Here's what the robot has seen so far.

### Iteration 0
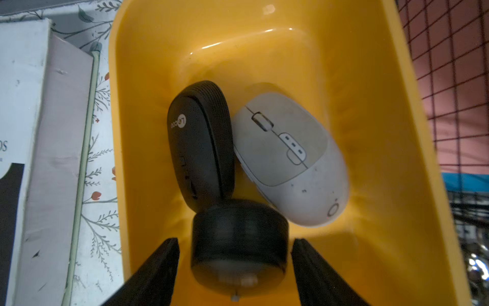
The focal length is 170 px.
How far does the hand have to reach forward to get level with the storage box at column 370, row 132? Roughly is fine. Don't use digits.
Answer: four centimetres
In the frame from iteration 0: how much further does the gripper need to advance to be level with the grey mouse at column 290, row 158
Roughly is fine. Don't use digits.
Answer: three centimetres
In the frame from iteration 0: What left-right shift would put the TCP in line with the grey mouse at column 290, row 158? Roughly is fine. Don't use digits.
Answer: right by three centimetres

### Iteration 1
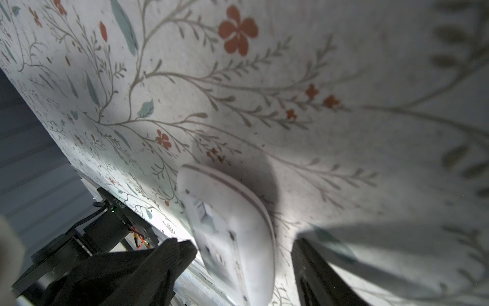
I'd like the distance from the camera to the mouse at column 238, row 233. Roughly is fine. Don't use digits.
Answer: eight centimetres
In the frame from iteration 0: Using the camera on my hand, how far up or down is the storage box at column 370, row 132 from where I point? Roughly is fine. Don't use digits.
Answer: up by five centimetres
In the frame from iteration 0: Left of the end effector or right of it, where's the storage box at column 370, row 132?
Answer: right
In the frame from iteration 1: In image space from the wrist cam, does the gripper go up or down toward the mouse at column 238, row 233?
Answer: up
